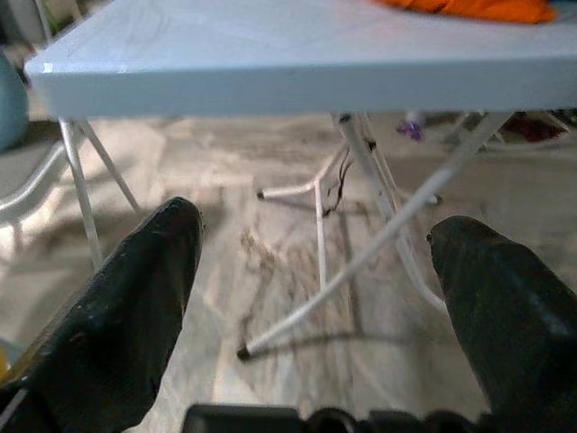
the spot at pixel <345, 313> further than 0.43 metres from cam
Yes.
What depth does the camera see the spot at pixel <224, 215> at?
The spot at pixel <224, 215> sits about 1.154 metres away.
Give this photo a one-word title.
Underneath
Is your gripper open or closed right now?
It's open, with a wide gap between the two dark fingers.
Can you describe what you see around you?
I'm looking at the edge of a pale table with something bright orange on top, and thin white metal legs are visible beneath it. The floor is light with a marbled pattern, and part of a chair-like metal frame shows on the left. My two dark gripper fingers reach in from the lower corners.
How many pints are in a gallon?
There are eight pints in a gallon.
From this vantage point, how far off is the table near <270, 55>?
Approximately 0.275 metres.
